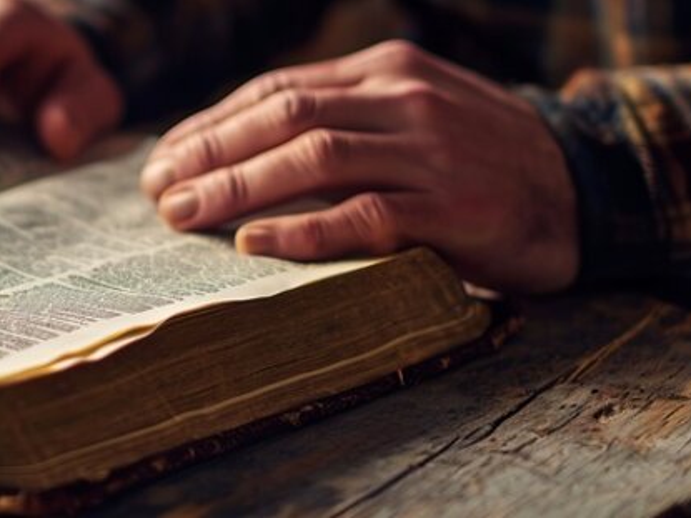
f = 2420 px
true distance the spot at (245,407) to the shirt cuff seen at (606,190) = 8.3 inches
the shirt cuff seen at (606,190) depth estimate = 35.5 inches
closer to viewer the spot at (245,407) vs the spot at (605,252) = The spot at (245,407)
the spot at (237,174) camera depth = 34.6 inches
the spot at (555,150) depth estimate = 35.7 inches
